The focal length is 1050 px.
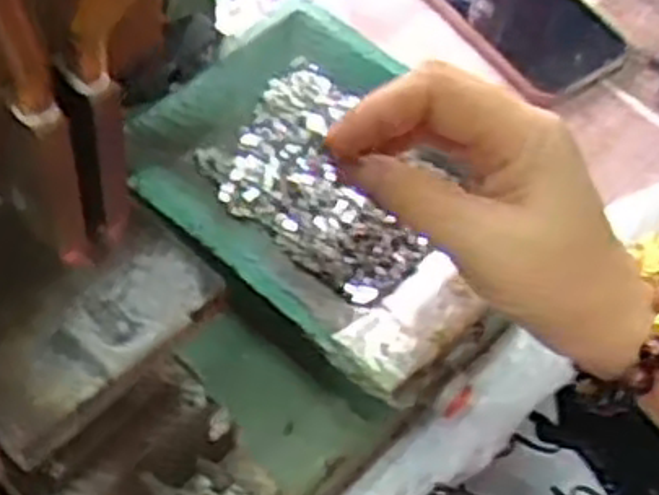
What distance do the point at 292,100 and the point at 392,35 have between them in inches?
5.33

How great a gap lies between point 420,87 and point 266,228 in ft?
0.426

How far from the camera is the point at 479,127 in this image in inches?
14.64

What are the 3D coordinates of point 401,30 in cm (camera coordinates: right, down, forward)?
(4.3, -13.0, 63.1)

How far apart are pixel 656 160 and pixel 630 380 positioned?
0.249 m

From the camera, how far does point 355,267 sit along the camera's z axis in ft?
1.521

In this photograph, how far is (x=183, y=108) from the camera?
498mm

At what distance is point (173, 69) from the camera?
1.476 feet

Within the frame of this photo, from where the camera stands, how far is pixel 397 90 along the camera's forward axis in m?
0.370

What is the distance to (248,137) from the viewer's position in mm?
501

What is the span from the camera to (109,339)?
0.965ft

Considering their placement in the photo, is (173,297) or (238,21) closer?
(173,297)

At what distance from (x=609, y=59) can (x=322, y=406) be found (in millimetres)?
308

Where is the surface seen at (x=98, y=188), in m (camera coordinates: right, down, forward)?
(-0.056, -0.014, 0.254)

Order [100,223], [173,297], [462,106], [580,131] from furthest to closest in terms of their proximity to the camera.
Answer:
[580,131], [462,106], [173,297], [100,223]

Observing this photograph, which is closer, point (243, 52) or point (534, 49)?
point (243, 52)

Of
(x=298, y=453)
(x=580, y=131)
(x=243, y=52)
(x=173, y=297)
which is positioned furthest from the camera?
(x=580, y=131)

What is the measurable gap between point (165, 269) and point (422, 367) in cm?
15.3

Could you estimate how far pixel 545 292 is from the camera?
1.221ft

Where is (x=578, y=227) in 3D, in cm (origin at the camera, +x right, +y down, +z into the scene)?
(8.7, -0.7, 36.8)

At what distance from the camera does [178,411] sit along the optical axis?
35.4 cm

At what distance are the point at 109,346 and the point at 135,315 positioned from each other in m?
0.012
